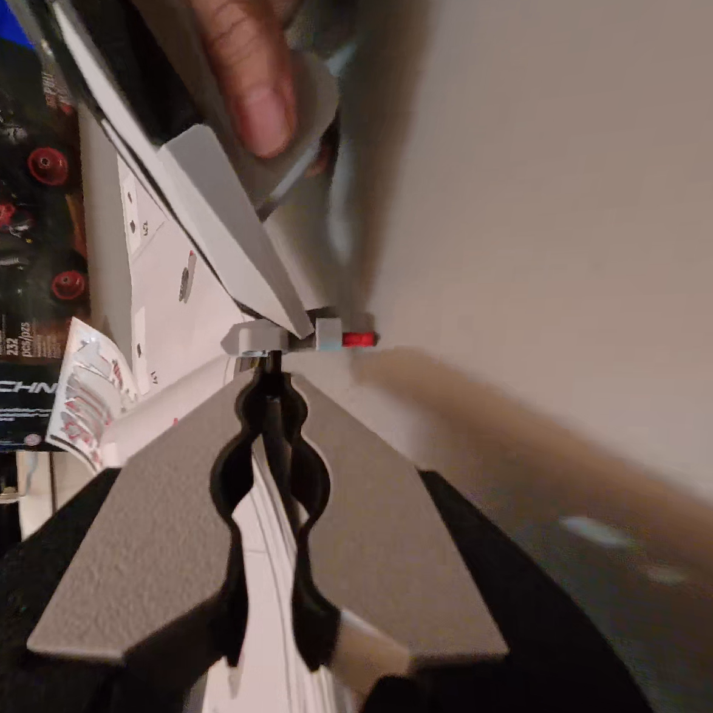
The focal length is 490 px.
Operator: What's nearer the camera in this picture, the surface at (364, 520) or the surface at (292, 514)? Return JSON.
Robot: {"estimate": "surface at (364, 520)"}
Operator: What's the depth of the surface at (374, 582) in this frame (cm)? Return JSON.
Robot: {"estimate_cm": 7.1}
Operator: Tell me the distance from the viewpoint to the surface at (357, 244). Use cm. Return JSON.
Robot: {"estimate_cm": 17.0}
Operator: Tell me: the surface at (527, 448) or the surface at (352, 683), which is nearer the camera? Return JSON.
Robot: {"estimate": "surface at (352, 683)"}
